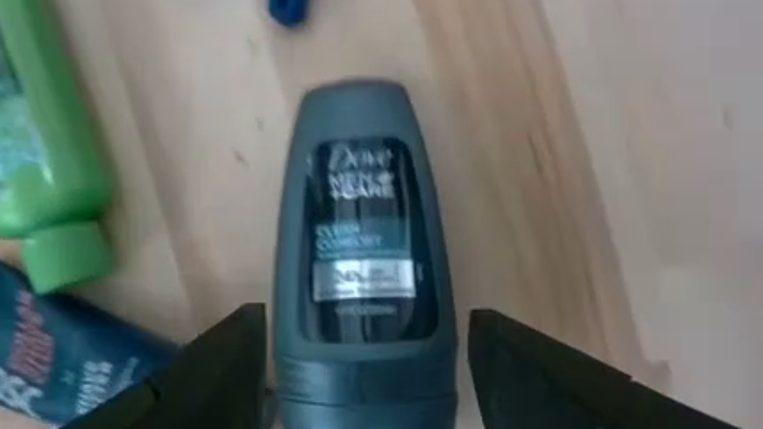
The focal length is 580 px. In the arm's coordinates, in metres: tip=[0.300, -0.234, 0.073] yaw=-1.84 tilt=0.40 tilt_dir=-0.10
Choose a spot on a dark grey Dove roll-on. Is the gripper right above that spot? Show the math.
Dark grey Dove roll-on: at (356, 278)
Spot straight below the gripper: (368, 316)
Offset right in the picture ≈ -0.002 m
Offset up in the picture ≈ 0.009 m
Picture right, in the arm's axes = (cos(yaw), sin(yaw)) = (cos(-1.84), sin(-1.84)) = (-0.266, -0.964)
Picture up, in the arm's axes = (-sin(yaw), cos(yaw)) = (0.964, -0.266)
Move = offset right × picture right + offset up × picture up = -0.002 × (-0.266, -0.964) + 0.009 × (0.964, -0.266) = (0.009, 0.000) m
New position = tip + move = (0.300, -0.234) + (0.009, 0.000) = (0.309, -0.234) m
Length of the move = √(0.009² + 0.000²) = 0.009 m
Lined up (within 0.02 m)? 0.009 < 0.02, so yes
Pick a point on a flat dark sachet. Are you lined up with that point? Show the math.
Flat dark sachet: at (45, 371)
Spot straight below the gripper: (368, 316)
Offset right in the picture ≈ -0.095 m
Offset up in the picture ≈ -0.020 m
Picture right, in the arm's axes = (cos(yaw), sin(yaw)) = (cos(-1.84), sin(-1.84)) = (-0.266, -0.964)
Picture up, in the arm's axes = (-sin(yaw), cos(yaw)) = (0.964, -0.266)
Move = offset right × picture right + offset up × picture up = -0.095 × (-0.266, -0.964) + (-0.020) × (0.964, -0.266) = (0.006, 0.097) m
New position = tip + move = (0.300, -0.234) + (0.006, 0.097) = (0.306, -0.137) m
Length of the move = √(0.006² + 0.097²) = 0.097 m
Lined up (within 0.02 m)? 0.097 ≥ 0.02, so no
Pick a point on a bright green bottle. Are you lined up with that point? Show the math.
Bright green bottle: at (6, 109)
Spot straight below the gripper: (368, 316)
Offset right in the picture ≈ -0.098 m
Offset up in the picture ≈ 0.054 m
Picture right, in the arm's axes = (cos(yaw), sin(yaw)) = (cos(-1.84), sin(-1.84)) = (-0.266, -0.964)
Picture up, in the arm's axes = (-sin(yaw), cos(yaw)) = (0.964, -0.266)
Move = offset right × picture right + offset up × picture up = -0.098 × (-0.266, -0.964) + 0.054 × (0.964, -0.266) = (0.078, 0.080) m
New position = tip + move = (0.300, -0.234) + (0.078, 0.080) = (0.378, -0.154) m
Length of the move = √(0.078² + 0.080²) = 0.112 m
Lined up (within 0.02 m)? 0.112 ≥ 0.02, so no
